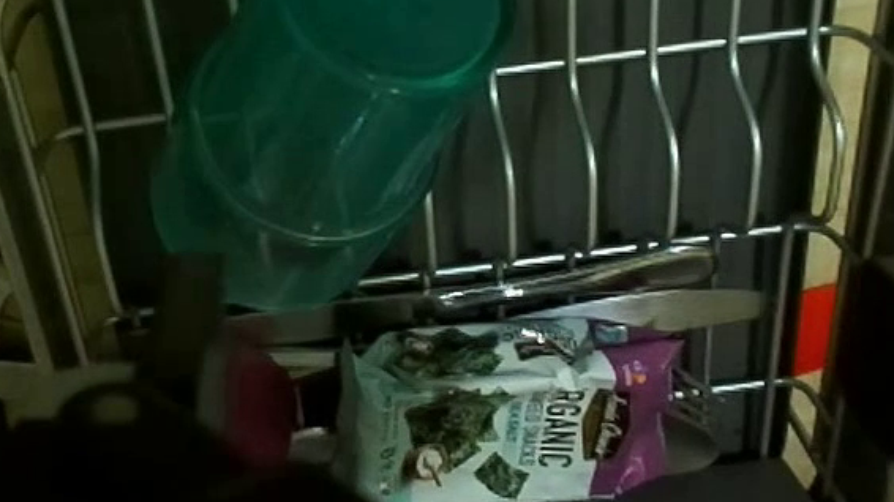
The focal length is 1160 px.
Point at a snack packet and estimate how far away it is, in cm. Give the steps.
Location: (498, 411)
Edge pixels: (340, 425), (668, 403)
Size in pixels = sqrt((668 - 340)^2 + (425 - 403)^2) = 329 px
Real size ≈ 13.7 cm
Depth = focal length * real size / size in pixels = 1160 * 13.7 / 329 = 48.3 cm
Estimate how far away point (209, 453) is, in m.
0.11
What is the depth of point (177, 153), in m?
0.37
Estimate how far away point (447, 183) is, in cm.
46.7
